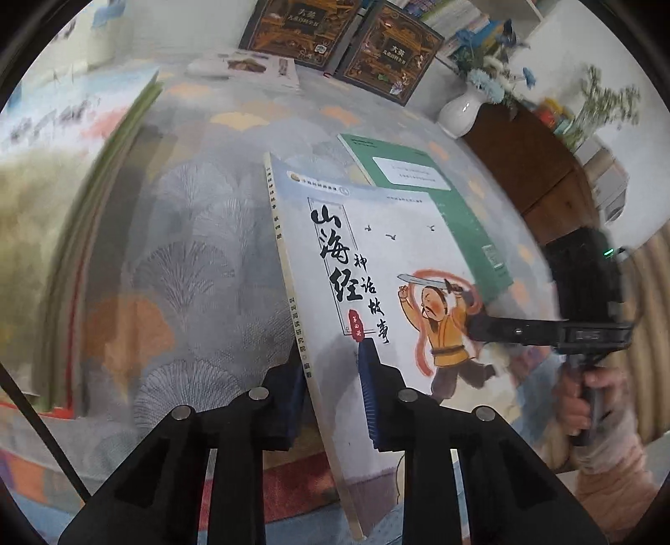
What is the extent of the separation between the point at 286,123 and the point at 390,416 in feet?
0.866

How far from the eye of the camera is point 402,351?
0.149m

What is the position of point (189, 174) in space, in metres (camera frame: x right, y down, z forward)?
(-0.098, -0.072, 0.146)

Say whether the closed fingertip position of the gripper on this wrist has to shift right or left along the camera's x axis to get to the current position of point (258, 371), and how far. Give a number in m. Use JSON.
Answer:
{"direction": "left", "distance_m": 0.034}

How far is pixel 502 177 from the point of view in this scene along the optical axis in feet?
1.833

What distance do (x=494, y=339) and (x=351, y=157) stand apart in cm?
21.4

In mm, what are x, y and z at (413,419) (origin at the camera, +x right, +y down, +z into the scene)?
(25, 43, 67)

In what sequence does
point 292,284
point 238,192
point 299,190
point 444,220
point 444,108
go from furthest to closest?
point 444,108 → point 444,220 → point 299,190 → point 238,192 → point 292,284

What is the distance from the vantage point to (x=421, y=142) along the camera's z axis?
379mm

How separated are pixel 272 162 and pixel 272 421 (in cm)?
17.8

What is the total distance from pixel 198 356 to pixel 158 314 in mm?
28

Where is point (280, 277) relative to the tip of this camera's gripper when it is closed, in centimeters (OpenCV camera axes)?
(-2.8, -3.6, 1.0)

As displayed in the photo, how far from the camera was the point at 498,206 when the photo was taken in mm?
412

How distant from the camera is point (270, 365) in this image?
0.115m

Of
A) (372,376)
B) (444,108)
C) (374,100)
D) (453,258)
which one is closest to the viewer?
(372,376)

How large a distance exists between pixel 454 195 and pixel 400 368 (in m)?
0.270

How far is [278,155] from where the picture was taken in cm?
19.4

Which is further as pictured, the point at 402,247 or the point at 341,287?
the point at 402,247

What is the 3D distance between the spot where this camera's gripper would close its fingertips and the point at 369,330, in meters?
0.027

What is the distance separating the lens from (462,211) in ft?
0.978

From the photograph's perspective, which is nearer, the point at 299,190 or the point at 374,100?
the point at 299,190

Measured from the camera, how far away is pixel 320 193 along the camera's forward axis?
187mm

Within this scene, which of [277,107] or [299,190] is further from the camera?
[277,107]

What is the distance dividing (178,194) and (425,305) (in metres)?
0.183

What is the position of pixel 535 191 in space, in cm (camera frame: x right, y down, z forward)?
(51.8, -22.4, 47.5)

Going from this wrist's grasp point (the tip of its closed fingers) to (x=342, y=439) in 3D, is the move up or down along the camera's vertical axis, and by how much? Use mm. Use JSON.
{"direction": "down", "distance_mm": 43}

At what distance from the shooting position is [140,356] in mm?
88
